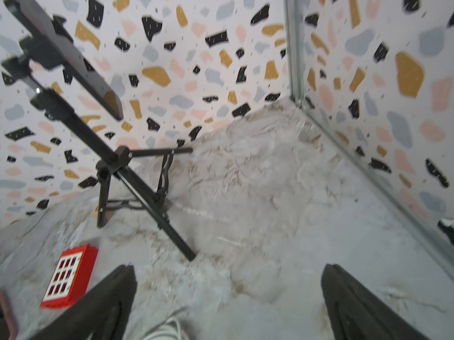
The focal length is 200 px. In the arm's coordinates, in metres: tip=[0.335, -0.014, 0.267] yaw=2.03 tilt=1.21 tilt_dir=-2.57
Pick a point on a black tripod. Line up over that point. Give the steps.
Black tripod: pixel (48, 47)
Spot straight below the gripper: (286, 326)
Error right in the picture ≈ -0.180 m
Error up in the picture ≈ 0.200 m
Picture right, in the arm's axes = (cos(yaw), sin(yaw)) = (cos(2.03), sin(2.03)) = (-0.443, 0.896)
Picture up, in the arm's axes = (-sin(yaw), cos(yaw)) = (-0.896, -0.443)
Move = error right · picture right + error up · picture up = -0.180 · (-0.443, 0.896) + 0.200 · (-0.896, -0.443) = (-0.099, -0.250) m
Goal = tip + move = (0.335, -0.014) + (-0.099, -0.250) = (0.236, -0.264) m
Distance to move = √((-0.099)² + (-0.250)²) = 0.269 m
Already lined up (within 0.02 m)? 0.269 ≥ 0.02, so no
